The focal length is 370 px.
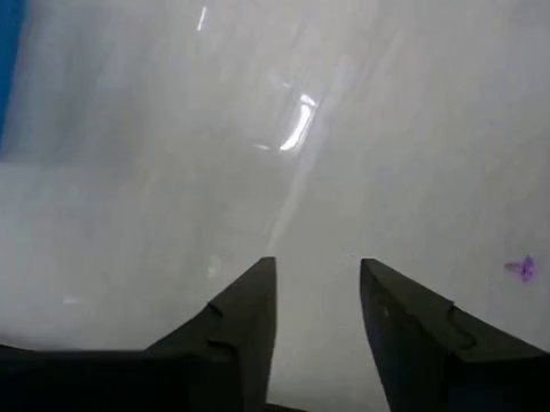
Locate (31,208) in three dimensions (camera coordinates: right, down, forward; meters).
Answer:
(-0.172, 0.002, 0.265)

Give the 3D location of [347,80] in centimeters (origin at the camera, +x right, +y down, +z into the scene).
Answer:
(5.6, -9.6, 28.3)

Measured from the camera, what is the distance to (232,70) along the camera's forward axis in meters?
0.270

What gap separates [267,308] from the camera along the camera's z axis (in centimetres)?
7.9

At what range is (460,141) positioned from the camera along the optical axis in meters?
0.305

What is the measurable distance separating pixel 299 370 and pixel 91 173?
230 mm

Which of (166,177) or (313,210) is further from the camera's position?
(313,210)

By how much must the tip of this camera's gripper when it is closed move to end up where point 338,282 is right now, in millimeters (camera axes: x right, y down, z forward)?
(40, 44, 200)

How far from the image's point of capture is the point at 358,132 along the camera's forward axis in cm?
29.0

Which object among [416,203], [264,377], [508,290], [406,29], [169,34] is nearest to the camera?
[264,377]

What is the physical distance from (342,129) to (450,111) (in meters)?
0.094

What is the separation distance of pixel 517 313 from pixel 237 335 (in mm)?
376

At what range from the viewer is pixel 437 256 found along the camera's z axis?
0.319 metres

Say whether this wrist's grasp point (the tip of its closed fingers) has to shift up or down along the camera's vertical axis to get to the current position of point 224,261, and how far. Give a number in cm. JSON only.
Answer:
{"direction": "down", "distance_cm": 2.3}

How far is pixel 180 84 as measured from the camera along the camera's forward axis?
0.873 ft

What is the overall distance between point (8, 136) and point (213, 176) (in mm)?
140

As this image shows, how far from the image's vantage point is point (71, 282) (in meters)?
0.278

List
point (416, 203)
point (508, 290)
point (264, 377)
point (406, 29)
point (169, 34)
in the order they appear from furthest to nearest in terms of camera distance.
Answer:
point (508, 290) → point (416, 203) → point (406, 29) → point (169, 34) → point (264, 377)

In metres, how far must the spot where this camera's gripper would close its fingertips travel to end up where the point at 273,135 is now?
0.188

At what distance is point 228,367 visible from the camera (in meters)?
0.051

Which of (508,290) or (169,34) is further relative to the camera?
(508,290)

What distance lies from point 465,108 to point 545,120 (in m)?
0.080

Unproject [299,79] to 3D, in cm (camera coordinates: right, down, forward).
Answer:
(1.9, -9.5, 27.7)

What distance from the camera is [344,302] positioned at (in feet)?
1.028

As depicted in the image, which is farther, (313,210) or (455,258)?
(455,258)

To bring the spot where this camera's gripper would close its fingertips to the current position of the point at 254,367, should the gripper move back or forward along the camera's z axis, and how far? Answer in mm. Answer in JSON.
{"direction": "back", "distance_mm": 39}

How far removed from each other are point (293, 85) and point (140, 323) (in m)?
0.218
